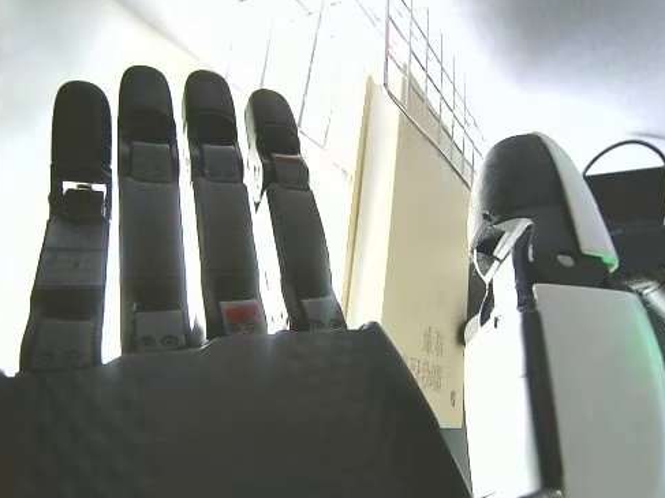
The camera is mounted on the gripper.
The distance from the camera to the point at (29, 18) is eleven inches.
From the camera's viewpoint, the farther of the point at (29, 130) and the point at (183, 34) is the point at (183, 34).
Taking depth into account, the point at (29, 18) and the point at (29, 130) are three inches apart.
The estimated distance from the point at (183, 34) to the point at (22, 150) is six inches.
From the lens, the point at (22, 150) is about eleven inches away.
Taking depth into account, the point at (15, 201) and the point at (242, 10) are eight inches apart.
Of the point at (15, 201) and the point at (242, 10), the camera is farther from the point at (242, 10).
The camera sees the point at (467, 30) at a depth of thirteen inches.
